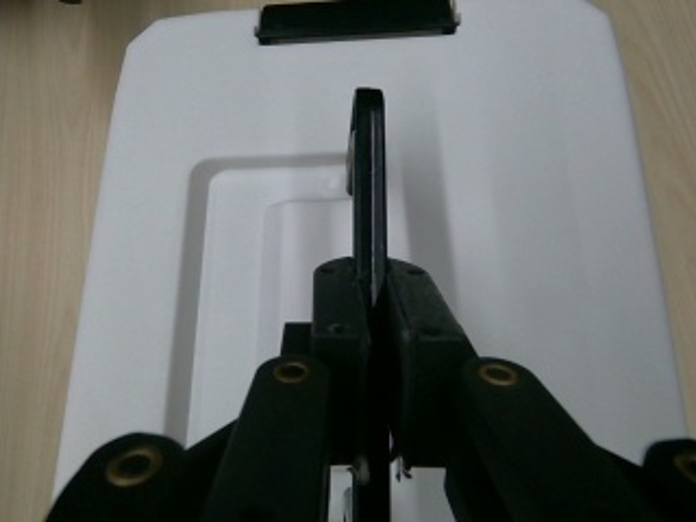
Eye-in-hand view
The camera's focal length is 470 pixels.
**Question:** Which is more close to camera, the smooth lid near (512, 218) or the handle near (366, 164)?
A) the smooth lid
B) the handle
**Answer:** B

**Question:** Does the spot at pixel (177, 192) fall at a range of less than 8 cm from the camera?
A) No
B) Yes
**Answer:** A

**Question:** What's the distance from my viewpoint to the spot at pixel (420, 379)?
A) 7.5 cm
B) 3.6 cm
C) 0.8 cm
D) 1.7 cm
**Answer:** A

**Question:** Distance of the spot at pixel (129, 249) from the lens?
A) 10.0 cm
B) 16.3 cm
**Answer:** B

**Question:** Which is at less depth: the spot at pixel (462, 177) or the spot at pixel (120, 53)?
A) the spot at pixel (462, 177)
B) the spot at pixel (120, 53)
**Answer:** A

